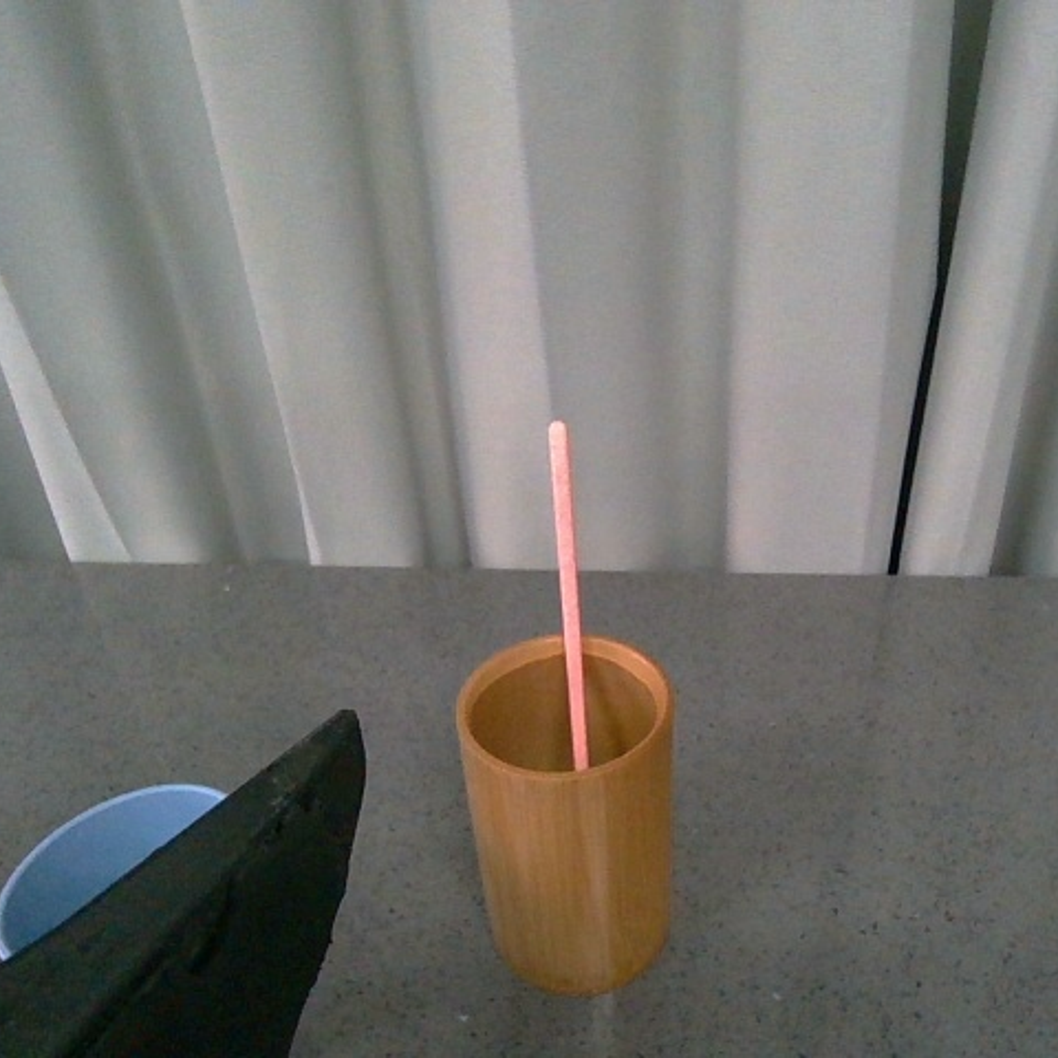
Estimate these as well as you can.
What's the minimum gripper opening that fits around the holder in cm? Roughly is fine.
8 cm

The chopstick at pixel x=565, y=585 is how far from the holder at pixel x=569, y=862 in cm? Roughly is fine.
11 cm

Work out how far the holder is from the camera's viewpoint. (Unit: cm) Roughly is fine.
32 cm

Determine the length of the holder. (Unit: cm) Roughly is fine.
13 cm

